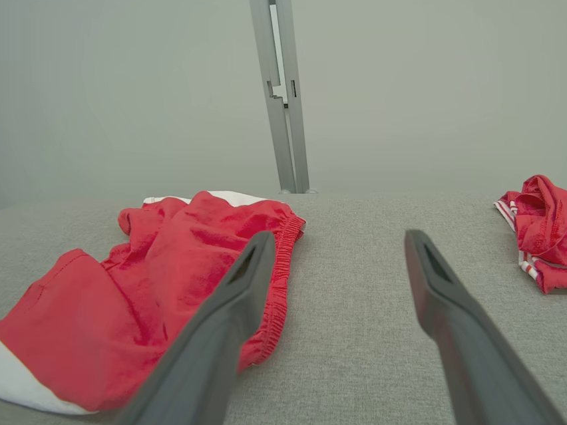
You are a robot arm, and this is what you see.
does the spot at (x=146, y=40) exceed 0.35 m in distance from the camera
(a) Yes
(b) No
a
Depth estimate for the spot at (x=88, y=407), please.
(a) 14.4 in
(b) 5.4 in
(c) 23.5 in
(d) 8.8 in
d
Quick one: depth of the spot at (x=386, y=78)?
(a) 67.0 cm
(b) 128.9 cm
a
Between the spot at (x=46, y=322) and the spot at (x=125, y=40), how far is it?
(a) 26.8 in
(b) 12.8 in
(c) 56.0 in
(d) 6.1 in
a
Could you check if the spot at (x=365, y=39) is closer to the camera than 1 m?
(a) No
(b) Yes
b
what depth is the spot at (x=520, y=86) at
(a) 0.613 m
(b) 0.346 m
a
